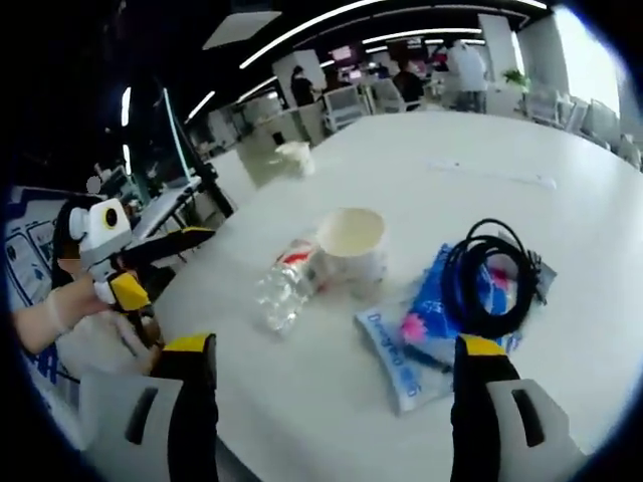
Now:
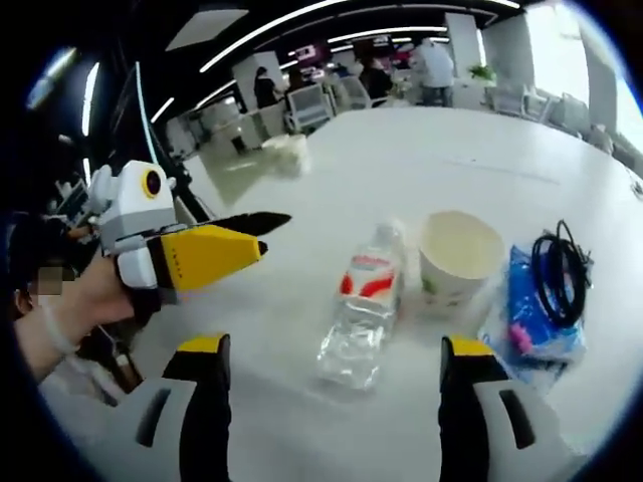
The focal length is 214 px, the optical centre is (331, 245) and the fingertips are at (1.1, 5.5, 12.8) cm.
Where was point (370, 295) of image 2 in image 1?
[288, 263]
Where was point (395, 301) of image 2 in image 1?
[307, 271]
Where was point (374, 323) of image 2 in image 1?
[286, 282]
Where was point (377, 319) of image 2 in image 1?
[292, 281]
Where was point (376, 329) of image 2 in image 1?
[288, 287]
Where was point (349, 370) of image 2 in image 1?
[273, 315]
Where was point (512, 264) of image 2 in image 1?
[436, 261]
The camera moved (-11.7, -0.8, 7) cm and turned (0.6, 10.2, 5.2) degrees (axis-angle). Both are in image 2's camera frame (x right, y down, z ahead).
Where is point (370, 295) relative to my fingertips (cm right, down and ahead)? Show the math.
Match in image 1: (288, 263)
Lens distortion: small
Without the rotation = (288, 263) rotated by (-0.6, -10.2, -5.2) degrees = (248, 272)
Shift in x = 248 - 370 = -122 px
Pixels from centre = 248 - 331 = -83 px
Depth = (focal length · move right - pixels from centre · move ahead) / shift = (214 · (-11.7) - (-83) · 7) / (-122) = (-2503.8 - (-581)) / (-122) = -1922.8 / (-122) = 15.8 cm
Right of the camera = (x - centre x) · depth / focal length = (370 - 331) · 15.8 / 214 = 2.9 cm
Down from the camera = (y - centre y) · depth / focal length = (295 - 245) · 15.8 / 214 = 3.7 cm
Offset = (right, down, depth) - fingertips = (2.9, 3.7, 15.8) - (1.1, 5.5, 12.8) = (1.8, -1.8, 3.0) cm
Between the fingers? no
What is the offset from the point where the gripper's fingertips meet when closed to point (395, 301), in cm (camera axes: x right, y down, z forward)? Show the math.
Match in image 1: (307, 271)
Lens distortion: small
Without the rotation = (307, 271) rotated by (-0.6, -10.2, -5.2) degrees = (270, 278)
Shift in x = 270 - 395 = -125 px
Pixels from centre = 270 - 331 = -61 px
Depth = (focal length · move right - pixels from centre · move ahead) / shift = (214 · (-11.7) - (-61) · 7) / (-125) = (-2503.8 - (-427)) / (-125) = -2076.8 / (-125) = 16.6 cm
Right of the camera ≈ 5.3 cm
Down from the camera ≈ 4.7 cm
Offset = (right, down, depth) - fingertips = (5.3, 4.7, 16.6) - (1.1, 5.5, 12.8) = (4.2, -0.8, 3.8) cm
Between the fingers? no
